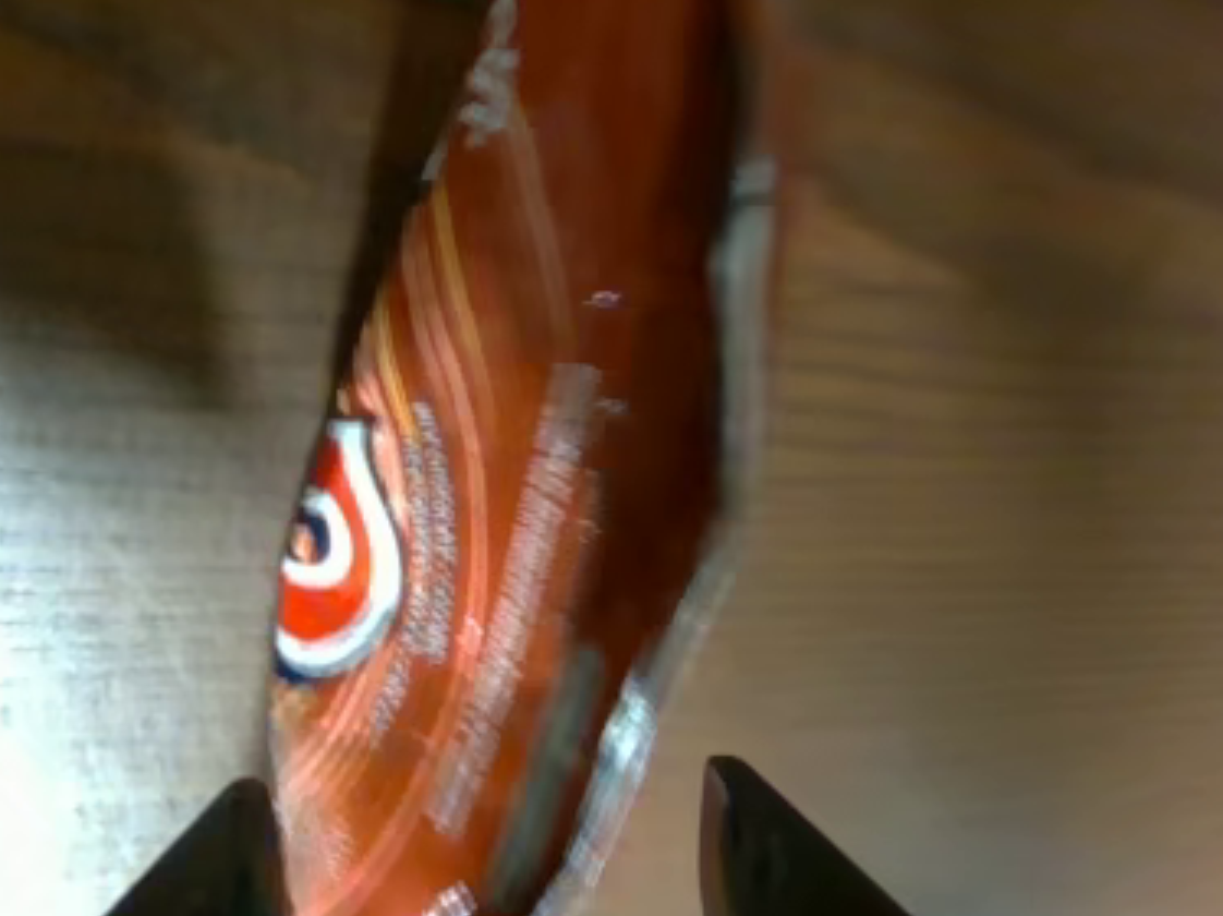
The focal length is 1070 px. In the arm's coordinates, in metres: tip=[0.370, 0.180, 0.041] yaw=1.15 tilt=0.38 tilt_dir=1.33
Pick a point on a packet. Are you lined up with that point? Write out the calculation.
Packet: at (521, 498)
Where the gripper would land: (363, 688)
Gap right in the picture ≈ 0.015 m
Gap up in the picture ≈ 0.024 m
Picture right, in the arm's axes = (cos(yaw), sin(yaw)) = (cos(1.15), sin(1.15)) = (0.408, 0.913)
Picture up, in the arm's axes = (-sin(yaw), cos(yaw)) = (-0.913, 0.408)
Move = gap right · picture right + gap up · picture up = 0.015 · (0.408, 0.913) + 0.024 · (-0.913, 0.408) = (-0.016, 0.023) m
New position = tip + move = (0.370, 0.180) + (-0.016, 0.023) = (0.354, 0.203) m
Distance to move = √((-0.016)² + 0.023²) = 0.028 m
Lined up (within 0.02 m)? 0.028 ≥ 0.02, so no
